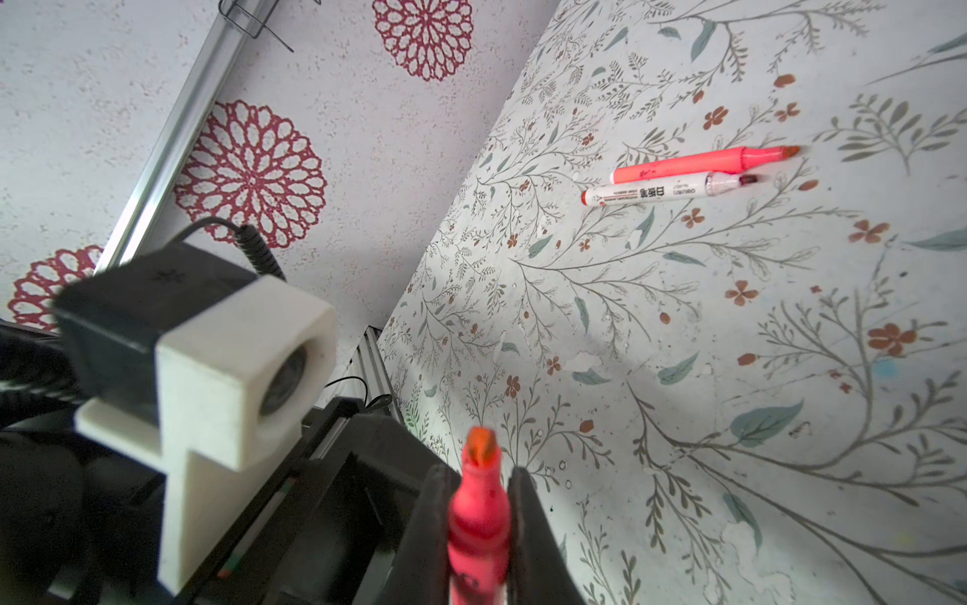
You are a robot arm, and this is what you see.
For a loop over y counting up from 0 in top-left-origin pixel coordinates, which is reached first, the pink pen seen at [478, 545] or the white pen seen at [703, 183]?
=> The white pen
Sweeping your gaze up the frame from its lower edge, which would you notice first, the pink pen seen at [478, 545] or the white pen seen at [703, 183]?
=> The pink pen
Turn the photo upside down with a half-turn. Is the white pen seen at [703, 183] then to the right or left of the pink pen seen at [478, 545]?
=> Left
